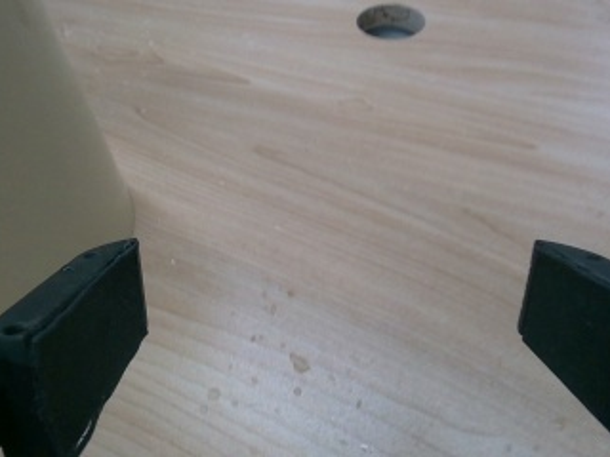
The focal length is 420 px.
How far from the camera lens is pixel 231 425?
0.153 m

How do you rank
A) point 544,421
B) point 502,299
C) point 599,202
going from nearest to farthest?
point 544,421, point 502,299, point 599,202

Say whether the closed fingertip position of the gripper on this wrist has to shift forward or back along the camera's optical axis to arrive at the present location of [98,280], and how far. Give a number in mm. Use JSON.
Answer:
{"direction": "back", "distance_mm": 41}

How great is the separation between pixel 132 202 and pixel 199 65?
124mm

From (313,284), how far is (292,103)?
12.6cm

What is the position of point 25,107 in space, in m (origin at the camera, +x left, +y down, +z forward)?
(0.088, -0.038, 0.127)

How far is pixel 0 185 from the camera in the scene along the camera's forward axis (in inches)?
4.98

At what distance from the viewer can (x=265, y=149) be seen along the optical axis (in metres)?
0.236

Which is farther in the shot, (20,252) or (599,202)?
(599,202)

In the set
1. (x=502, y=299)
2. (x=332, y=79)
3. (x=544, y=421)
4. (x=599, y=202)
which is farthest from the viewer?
(x=332, y=79)

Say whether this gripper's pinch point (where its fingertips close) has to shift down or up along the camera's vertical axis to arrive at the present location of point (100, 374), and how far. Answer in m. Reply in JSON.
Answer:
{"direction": "down", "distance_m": 0.019}

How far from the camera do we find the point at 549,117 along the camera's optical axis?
23.9 cm

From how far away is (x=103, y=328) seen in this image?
2.88 inches

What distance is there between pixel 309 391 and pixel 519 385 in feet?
0.259

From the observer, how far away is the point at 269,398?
158 millimetres

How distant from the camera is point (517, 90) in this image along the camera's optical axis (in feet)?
0.833

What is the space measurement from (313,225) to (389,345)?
0.067 meters

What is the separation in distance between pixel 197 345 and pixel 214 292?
25mm

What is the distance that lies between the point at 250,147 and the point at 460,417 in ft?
0.552

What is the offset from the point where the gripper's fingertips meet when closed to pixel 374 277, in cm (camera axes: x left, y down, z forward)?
(-2.5, 1.5, 7.3)

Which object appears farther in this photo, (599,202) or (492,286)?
(599,202)

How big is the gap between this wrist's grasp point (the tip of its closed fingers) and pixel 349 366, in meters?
0.071

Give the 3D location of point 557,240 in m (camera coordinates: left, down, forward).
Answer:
(-0.116, 0.006, 0.193)

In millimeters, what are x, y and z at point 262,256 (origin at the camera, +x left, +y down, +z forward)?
(20, 13, 195)

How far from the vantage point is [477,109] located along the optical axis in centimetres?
24.6

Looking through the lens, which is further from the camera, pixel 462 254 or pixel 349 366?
pixel 462 254

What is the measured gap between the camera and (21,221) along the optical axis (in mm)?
137
